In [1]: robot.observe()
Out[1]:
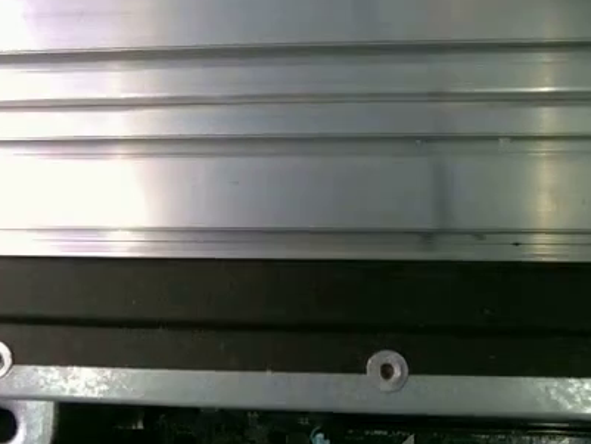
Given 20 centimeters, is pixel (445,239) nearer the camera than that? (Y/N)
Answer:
N
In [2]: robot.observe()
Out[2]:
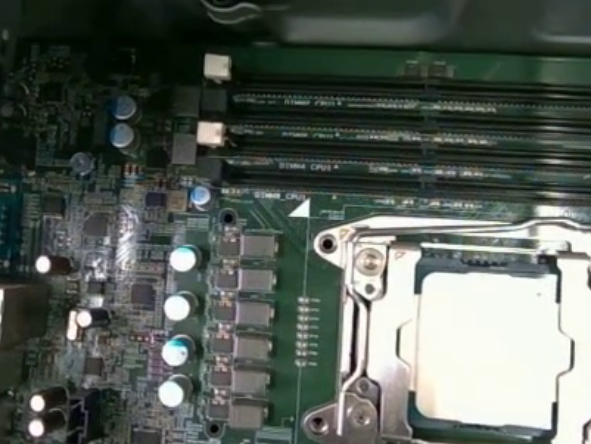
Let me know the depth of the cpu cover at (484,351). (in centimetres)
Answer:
17.2
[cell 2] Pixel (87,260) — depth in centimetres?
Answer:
18.7
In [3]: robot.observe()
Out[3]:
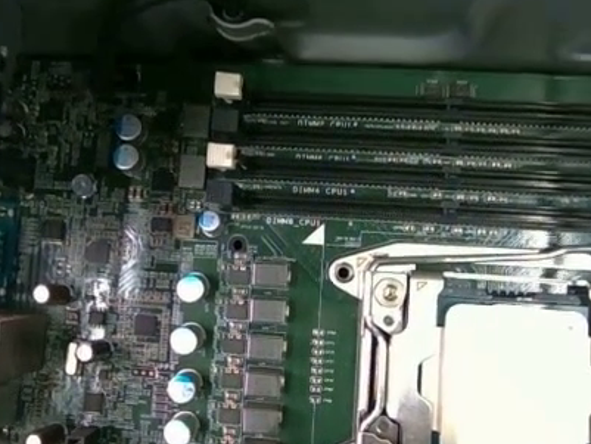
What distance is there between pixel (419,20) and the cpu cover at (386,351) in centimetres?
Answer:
9.1
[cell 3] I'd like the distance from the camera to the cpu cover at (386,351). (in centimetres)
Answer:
16.6
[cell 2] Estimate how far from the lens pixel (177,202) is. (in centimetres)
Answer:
18.5
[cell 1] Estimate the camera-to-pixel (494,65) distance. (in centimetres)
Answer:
25.3
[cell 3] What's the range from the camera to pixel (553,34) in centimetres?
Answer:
15.8
